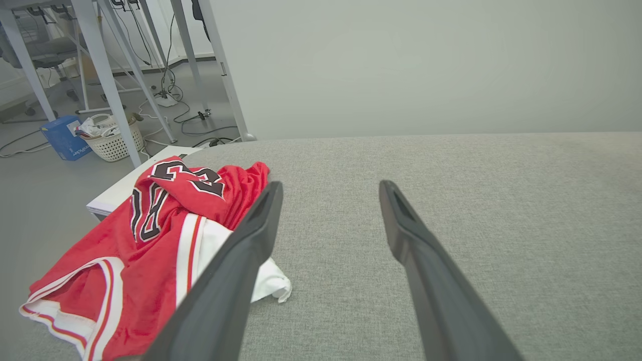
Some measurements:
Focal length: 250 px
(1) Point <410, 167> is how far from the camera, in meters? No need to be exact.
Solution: 0.36 meters
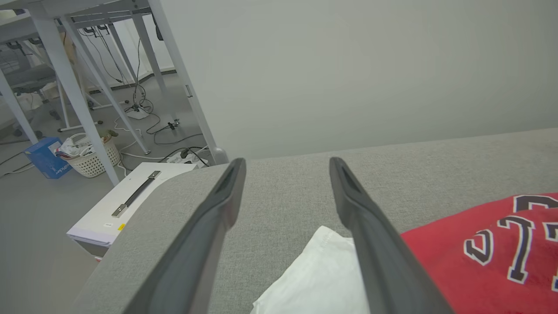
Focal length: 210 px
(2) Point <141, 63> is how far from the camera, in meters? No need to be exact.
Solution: 2.51 meters
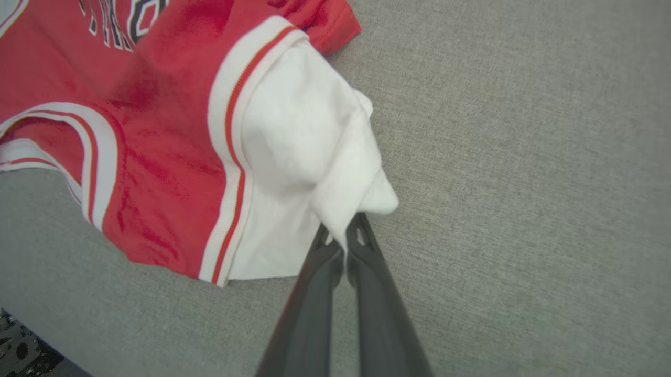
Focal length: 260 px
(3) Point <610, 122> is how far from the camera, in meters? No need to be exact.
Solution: 0.14 meters
